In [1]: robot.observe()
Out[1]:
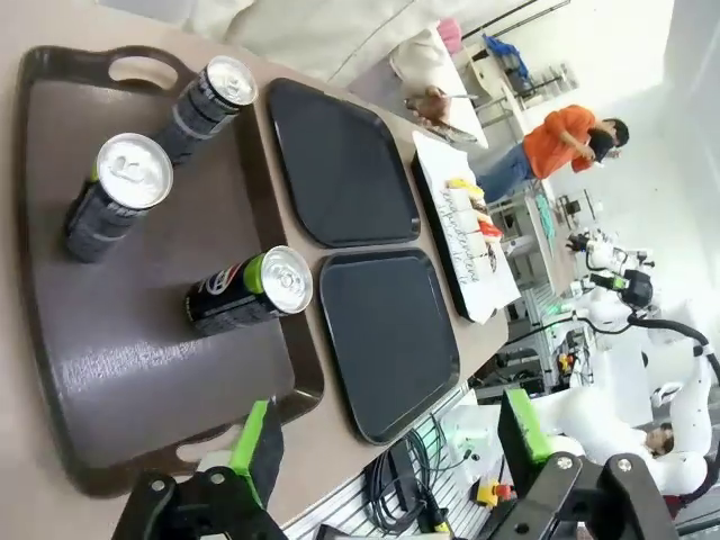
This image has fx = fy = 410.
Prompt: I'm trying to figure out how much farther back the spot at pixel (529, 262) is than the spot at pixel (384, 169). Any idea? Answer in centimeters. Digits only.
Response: 177.4

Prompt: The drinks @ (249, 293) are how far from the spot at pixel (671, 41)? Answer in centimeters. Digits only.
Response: 400.1

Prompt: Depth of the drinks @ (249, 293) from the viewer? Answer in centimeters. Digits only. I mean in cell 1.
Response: 28.7

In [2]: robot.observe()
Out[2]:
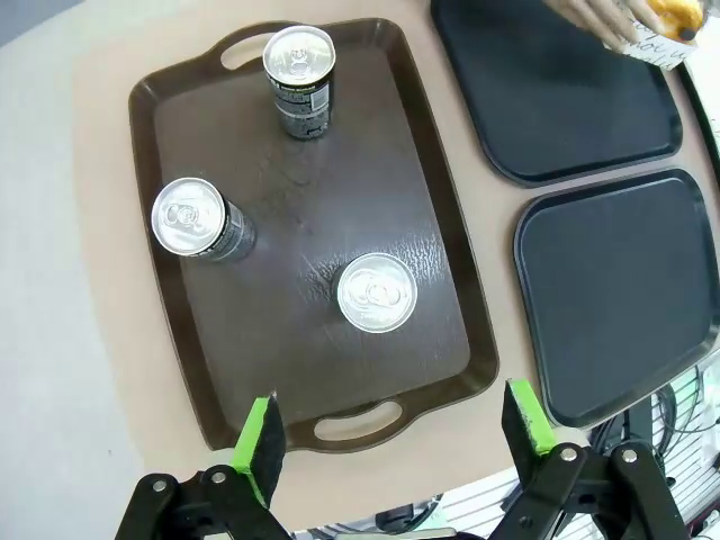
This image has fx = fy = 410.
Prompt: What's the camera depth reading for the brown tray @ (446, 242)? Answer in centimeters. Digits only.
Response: 38.4

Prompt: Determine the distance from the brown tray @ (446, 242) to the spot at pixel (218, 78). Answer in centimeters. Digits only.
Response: 28.1

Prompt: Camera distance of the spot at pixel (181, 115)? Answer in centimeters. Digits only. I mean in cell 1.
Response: 30.9

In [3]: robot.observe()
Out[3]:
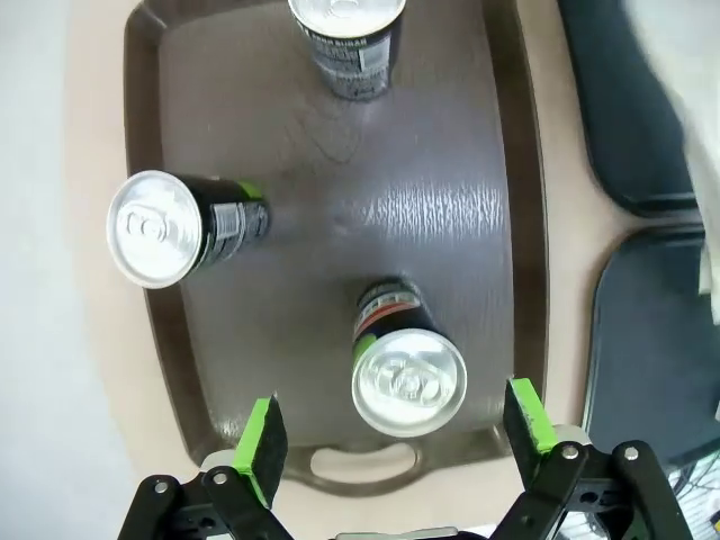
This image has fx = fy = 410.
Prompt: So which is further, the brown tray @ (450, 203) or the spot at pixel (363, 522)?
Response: spot at pixel (363, 522)

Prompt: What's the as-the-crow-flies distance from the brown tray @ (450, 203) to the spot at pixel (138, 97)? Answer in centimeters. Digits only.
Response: 24.1

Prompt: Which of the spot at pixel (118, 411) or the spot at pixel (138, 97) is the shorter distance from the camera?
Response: spot at pixel (138, 97)

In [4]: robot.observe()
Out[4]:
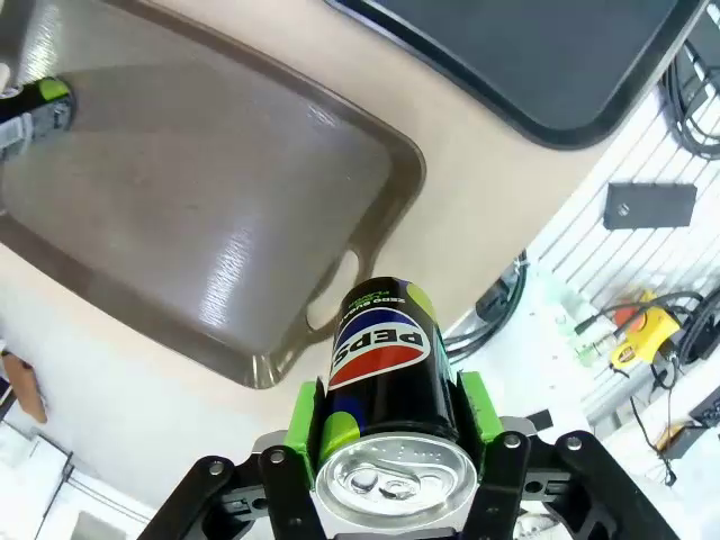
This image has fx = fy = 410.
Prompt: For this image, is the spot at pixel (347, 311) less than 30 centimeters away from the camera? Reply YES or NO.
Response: YES

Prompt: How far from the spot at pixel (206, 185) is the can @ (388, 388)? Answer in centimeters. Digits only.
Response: 24.4

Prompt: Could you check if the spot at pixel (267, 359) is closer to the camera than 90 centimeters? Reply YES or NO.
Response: YES

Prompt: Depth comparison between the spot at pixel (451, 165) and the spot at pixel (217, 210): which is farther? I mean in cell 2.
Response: spot at pixel (451, 165)

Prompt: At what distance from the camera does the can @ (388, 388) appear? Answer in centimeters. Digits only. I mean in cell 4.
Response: 12.4

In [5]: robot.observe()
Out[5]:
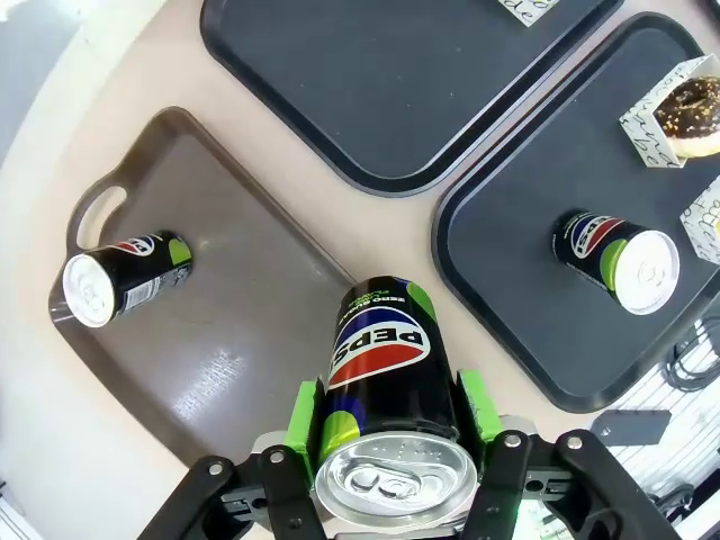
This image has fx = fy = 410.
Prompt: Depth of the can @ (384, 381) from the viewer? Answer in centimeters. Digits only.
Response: 12.7

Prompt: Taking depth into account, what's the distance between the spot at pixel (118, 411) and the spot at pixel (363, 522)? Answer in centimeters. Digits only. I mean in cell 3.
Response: 25.2

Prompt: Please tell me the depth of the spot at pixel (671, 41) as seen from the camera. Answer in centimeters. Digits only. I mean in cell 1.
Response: 233.1

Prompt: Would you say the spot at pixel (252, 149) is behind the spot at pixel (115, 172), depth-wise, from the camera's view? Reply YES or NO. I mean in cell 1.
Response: YES

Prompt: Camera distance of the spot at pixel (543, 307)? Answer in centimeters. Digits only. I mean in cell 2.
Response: 39.6

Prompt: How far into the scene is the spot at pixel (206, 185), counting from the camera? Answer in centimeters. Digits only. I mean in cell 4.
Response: 30.1

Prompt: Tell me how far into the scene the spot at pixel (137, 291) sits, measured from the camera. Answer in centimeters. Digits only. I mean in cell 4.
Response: 36.4

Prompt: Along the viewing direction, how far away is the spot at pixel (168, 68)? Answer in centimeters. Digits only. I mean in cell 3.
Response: 26.0

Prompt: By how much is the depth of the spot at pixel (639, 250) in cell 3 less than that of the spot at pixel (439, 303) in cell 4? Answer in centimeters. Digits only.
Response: 8.0

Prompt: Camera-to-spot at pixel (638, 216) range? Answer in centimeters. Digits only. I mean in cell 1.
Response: 345.8

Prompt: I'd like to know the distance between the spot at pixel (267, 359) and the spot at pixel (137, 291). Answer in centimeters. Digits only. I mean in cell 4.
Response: 14.8

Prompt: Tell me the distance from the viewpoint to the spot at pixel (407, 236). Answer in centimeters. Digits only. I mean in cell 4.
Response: 32.1

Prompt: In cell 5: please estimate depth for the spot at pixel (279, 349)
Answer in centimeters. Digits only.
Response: 36.1

